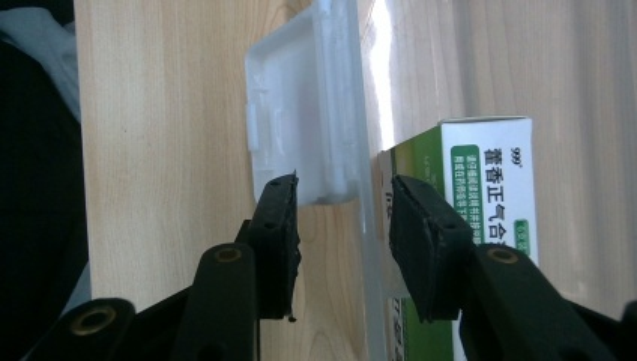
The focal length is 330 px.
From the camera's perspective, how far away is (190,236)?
19.3 centimetres

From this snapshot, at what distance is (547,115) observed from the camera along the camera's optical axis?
0.195m

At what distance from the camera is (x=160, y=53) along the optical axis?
19.5 cm

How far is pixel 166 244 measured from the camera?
0.192 m

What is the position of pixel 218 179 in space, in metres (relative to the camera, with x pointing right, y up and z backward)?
(-0.059, 0.000, -0.194)

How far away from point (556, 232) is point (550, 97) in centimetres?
8.1

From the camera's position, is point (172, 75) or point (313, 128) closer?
point (313, 128)

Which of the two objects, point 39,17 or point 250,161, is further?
point 39,17

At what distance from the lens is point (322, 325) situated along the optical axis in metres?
0.192

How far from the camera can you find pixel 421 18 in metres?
0.196

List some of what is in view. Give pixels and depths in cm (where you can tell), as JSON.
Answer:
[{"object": "latch", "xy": [251, 128], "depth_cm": 14.1}, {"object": "thin clear wall", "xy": [365, 247]}]

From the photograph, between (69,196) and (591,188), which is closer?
(591,188)

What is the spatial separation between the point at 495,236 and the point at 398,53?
0.133 metres

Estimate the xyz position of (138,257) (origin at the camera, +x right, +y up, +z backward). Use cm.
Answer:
(-10.6, -4.6, -19.2)

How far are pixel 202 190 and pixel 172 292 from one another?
2.47 inches

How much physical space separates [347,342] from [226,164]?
127mm

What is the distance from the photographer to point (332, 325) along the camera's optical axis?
192 mm

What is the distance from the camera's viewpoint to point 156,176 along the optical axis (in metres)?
0.193
